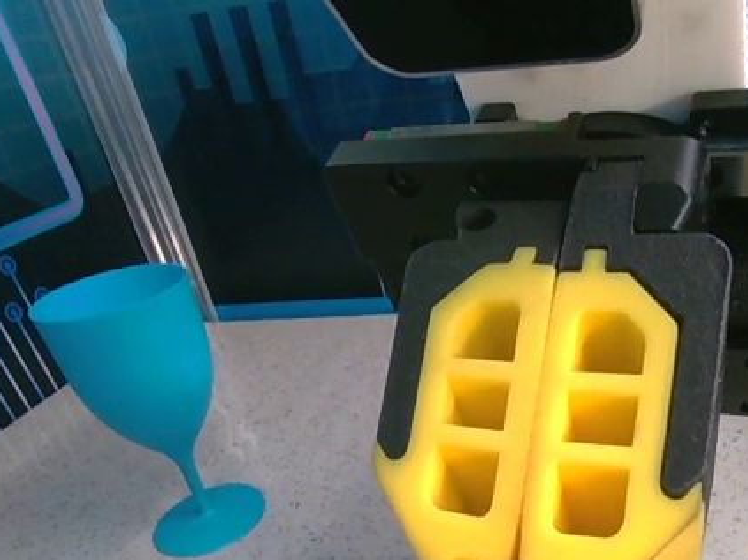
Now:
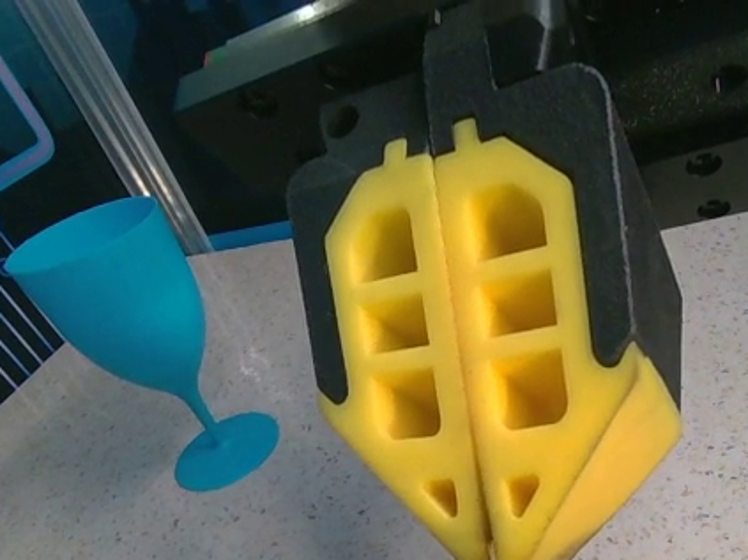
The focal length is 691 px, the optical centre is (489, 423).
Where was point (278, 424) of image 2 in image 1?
[265, 498]
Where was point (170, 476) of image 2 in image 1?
[148, 538]
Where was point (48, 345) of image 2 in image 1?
[39, 392]
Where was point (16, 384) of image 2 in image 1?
[0, 427]
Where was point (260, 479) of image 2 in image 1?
[241, 552]
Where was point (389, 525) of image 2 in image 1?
out of view
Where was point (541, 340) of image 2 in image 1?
[613, 456]
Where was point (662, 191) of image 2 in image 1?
moved
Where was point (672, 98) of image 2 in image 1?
moved
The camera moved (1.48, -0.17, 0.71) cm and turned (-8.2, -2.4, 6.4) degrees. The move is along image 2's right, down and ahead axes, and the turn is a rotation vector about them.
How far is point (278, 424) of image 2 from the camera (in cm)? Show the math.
Match in image 1: (265, 498)
Lens distortion: small
Corrected for the turn = (265, 498) rotated by (8.2, 2.4, -6.4) degrees = (302, 421)
Parallax in x = 302 - 278 = 24 px
Pixels from centre = 302 - 489 = -187 px
Depth = (focal length · move right - pixels from centre · move ahead) / parallax = (691 · 1.48 - (-187) · 0.71) / 24 = (1022.68 - (-132.77)) / 24 = 1155.45 / 24 = 48.1 cm
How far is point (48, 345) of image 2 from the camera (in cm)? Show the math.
Match in image 1: (39, 392)
Lens distortion: small
Corrected for the turn = (39, 392) rotated by (8.2, 2.4, -6.4) degrees = (68, 342)
Parallax in x = 68 - 48 = 20 px
Pixels from centre = 68 - 489 = -421 px
Depth = (focal length · move right - pixels from centre · move ahead) / parallax = (691 · 1.48 - (-421) · 0.71) / 20 = (1022.68 - (-298.91)) / 20 = 1321.59 / 20 = 66.1 cm
